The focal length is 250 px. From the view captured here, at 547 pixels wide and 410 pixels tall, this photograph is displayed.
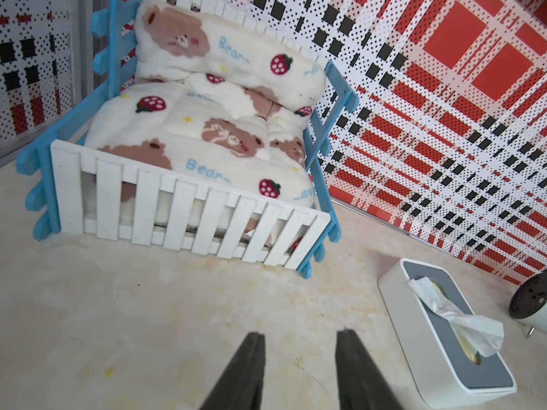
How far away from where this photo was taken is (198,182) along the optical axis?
26.0 centimetres

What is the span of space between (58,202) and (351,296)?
1.208ft

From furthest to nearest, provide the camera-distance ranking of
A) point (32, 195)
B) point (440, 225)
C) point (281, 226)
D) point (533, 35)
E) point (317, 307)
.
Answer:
point (440, 225) → point (533, 35) → point (317, 307) → point (281, 226) → point (32, 195)

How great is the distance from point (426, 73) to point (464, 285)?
0.44 metres

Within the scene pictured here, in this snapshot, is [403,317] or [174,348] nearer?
[174,348]

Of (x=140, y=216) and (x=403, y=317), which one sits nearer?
(x=140, y=216)

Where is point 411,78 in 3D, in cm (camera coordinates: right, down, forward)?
(25.4, -21.7, 43.5)

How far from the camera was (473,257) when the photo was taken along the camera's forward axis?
65.5cm

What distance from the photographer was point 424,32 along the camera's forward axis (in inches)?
15.34

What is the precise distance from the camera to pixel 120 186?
0.25 meters

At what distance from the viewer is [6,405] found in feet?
0.62

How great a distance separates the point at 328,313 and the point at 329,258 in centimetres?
9.6

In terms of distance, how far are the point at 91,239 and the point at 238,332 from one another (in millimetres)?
184

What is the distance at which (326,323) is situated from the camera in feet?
1.08

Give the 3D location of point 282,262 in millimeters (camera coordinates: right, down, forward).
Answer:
(15, 77, 356)

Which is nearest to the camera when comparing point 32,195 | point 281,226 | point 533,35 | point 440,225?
point 32,195

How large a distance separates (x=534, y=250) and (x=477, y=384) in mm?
581

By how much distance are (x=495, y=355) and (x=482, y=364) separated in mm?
44

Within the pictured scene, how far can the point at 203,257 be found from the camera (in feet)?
1.07

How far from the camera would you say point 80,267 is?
0.873 feet

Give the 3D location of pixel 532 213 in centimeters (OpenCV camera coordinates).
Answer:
(64.2, 1.9, 55.9)

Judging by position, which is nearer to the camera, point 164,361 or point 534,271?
point 164,361

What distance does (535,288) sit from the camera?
0.50 metres
